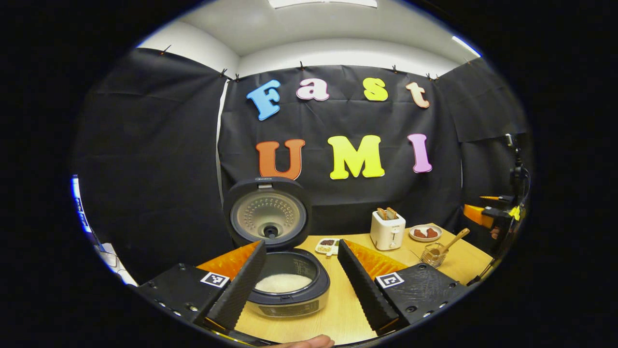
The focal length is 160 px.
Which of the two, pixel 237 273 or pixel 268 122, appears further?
pixel 268 122

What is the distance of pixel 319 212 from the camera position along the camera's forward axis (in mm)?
918

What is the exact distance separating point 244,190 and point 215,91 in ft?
3.569

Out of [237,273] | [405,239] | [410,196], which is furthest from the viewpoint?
[410,196]

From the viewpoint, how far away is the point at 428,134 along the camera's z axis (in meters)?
0.769

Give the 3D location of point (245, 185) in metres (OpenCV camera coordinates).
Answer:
(-0.138, 0.024, 0.315)

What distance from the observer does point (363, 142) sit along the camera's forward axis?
0.899 meters

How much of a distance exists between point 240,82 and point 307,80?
56.5 centimetres

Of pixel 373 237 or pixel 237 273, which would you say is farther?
pixel 373 237

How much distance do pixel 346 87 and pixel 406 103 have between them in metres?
0.444

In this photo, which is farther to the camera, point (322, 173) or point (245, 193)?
point (322, 173)

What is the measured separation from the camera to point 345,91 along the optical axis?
0.894m

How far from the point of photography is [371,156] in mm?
894

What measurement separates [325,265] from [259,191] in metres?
0.453

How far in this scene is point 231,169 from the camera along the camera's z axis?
0.948 metres

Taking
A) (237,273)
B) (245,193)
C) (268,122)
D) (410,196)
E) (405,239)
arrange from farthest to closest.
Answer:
(268,122)
(410,196)
(405,239)
(245,193)
(237,273)

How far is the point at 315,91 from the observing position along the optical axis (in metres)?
0.922

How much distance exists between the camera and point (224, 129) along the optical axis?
3.113ft

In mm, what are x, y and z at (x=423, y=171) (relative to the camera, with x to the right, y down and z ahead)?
(739, -29, 795)

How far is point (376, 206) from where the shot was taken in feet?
2.914

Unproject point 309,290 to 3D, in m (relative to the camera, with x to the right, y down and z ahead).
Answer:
(0.002, 0.283, 0.247)

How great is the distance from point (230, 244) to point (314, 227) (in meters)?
0.677

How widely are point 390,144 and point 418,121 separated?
0.314 metres
